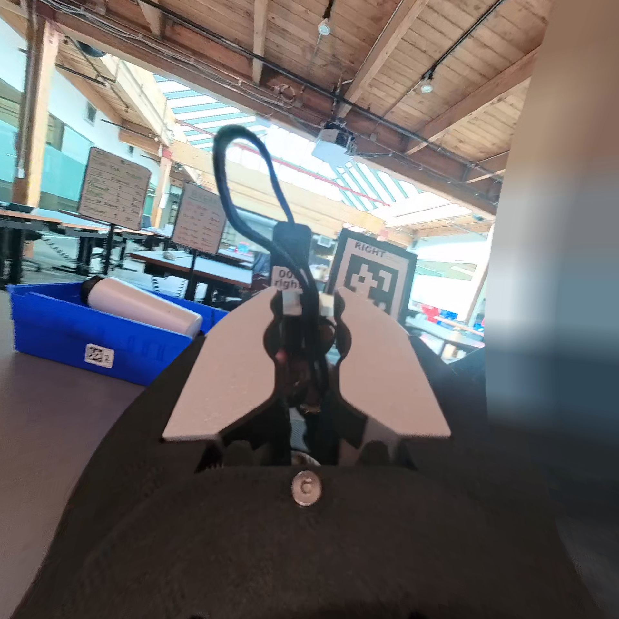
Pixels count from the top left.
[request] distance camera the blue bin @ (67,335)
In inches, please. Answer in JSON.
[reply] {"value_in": 15.4}
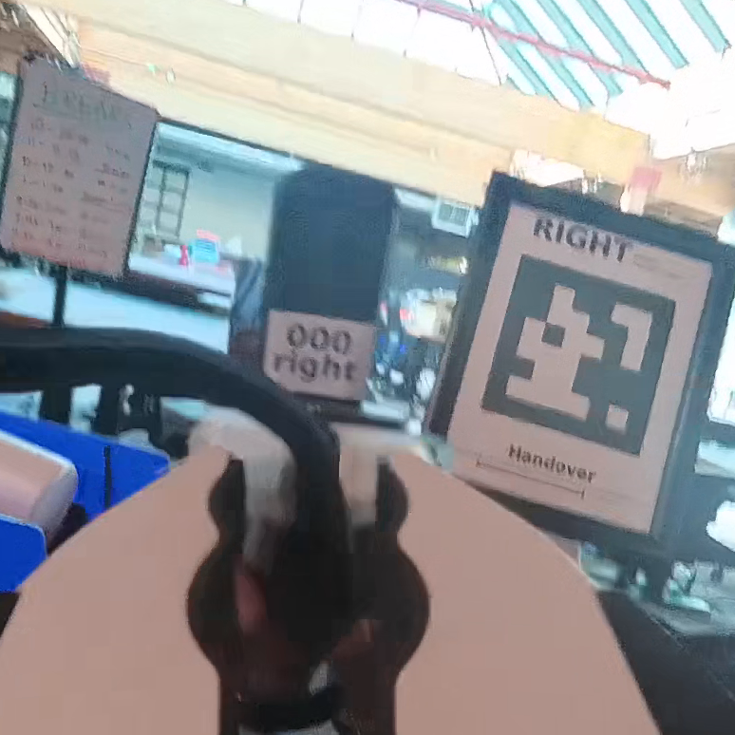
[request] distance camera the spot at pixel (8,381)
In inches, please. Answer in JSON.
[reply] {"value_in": 4.2}
